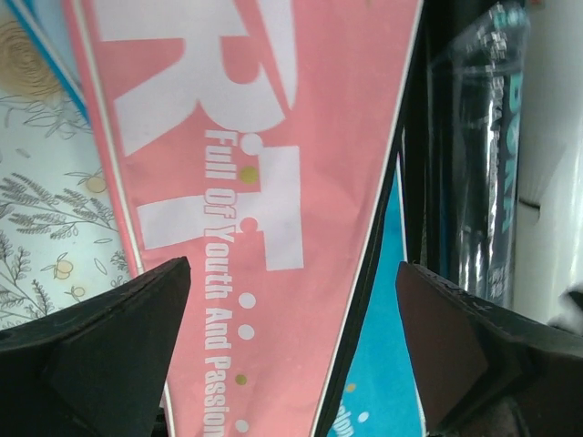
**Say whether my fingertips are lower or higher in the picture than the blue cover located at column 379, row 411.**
Higher

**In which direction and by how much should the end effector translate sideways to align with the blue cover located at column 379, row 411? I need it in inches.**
3.1 inches to the right

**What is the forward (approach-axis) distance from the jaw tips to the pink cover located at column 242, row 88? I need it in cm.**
11.9 centimetres

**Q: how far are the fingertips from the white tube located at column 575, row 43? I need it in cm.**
28.9 centimetres

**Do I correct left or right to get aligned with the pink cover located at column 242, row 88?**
Left

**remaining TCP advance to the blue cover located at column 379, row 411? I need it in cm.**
1.5 centimetres

